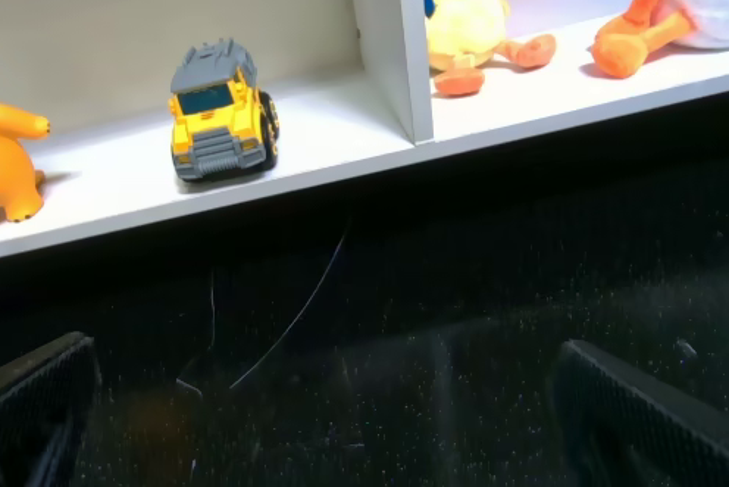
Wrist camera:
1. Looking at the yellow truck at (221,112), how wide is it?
Close to 6.9 cm.
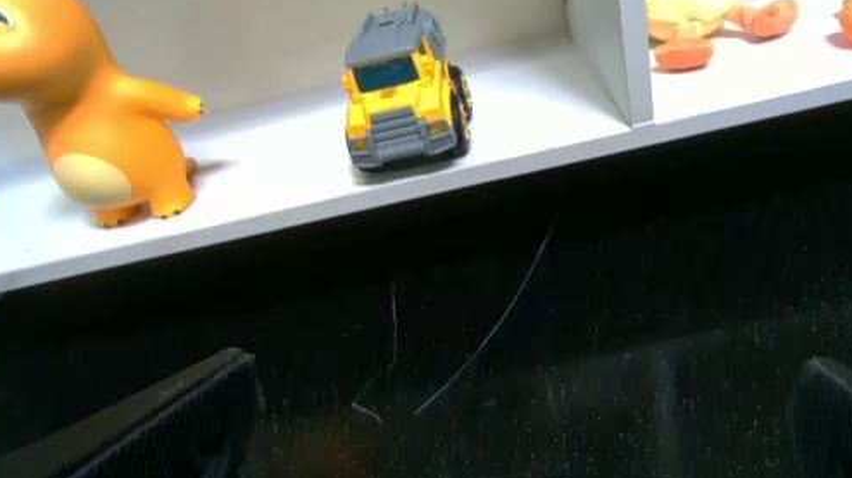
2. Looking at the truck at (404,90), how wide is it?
Close to 6.7 cm.
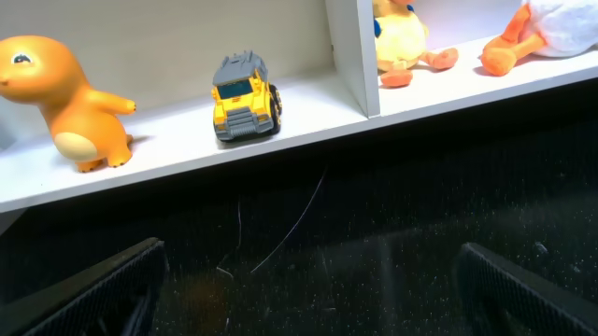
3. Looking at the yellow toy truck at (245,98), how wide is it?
Close to 6.7 cm.
